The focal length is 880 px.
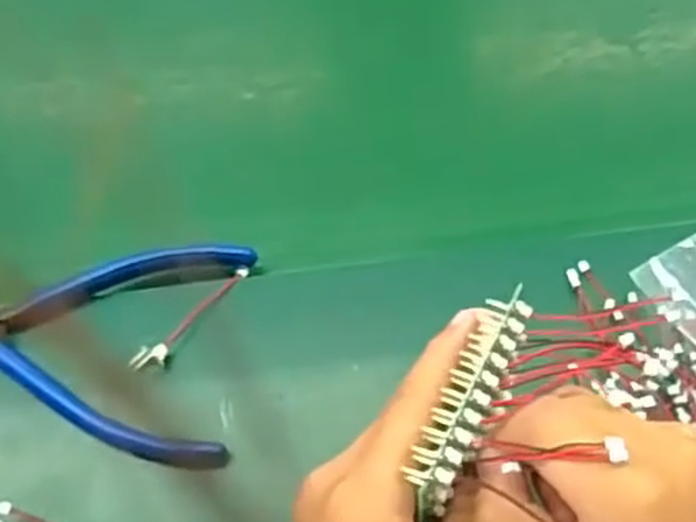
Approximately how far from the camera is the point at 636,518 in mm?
244

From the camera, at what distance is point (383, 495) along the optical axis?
0.890 ft

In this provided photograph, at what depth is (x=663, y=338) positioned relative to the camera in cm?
37.4

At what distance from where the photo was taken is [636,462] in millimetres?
247

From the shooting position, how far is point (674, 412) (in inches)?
14.37

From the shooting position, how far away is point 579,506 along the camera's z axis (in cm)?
25.5

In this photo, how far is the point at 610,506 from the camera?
0.248 m

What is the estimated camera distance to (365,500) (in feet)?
0.889
